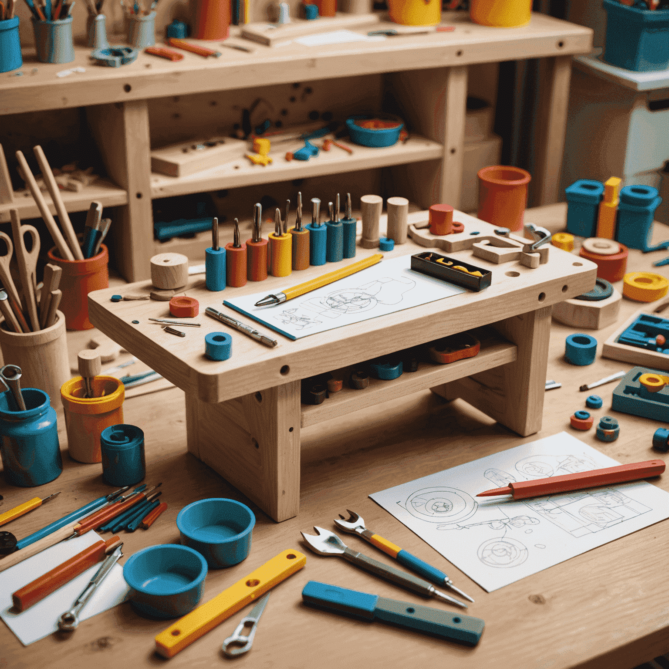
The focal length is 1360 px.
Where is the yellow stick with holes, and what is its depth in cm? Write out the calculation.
Position in the image: (228, 603)
Edges: (156, 650), (302, 554)
Span in pixels = √((302 - 156)² + (650 - 554)²) = 175 px
Physical span ≈ 15.0 cm
Distance = focal length × physical span / span in pixels = 1360 × 15.0 / 175 = 116.6 cm
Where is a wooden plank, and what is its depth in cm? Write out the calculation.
Position in the image: (410, 381)
Edges: (302, 417), (514, 347)
Span in pixels = √((514 - 302)² + (417 - 347)²) = 223 px
Physical span ≈ 22.1 cm
Distance = focal length × physical span / span in pixels = 1360 × 22.1 / 223 = 134.8 cm
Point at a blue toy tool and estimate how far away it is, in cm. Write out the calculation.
Position in the image: (394, 613)
Edges: (302, 591), (482, 633)
Span in pixels = √((482 - 302)² + (633 - 591)²) = 185 px
Physical span ≈ 15.9 cm
Distance = focal length × physical span / span in pixels = 1360 × 15.9 / 185 = 116.9 cm
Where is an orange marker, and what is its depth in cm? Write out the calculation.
Position in the image: (579, 480)
Edges: (476, 495), (663, 466)
Span in pixels = √((663 - 476)² + (495 - 466)²) = 189 px
Physical span ≈ 18.6 cm
Distance = focal length × physical span / span in pixels = 1360 × 18.6 / 189 = 133.8 cm
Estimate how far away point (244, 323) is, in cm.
127.5
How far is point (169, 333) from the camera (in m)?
1.258
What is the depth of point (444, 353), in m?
1.363
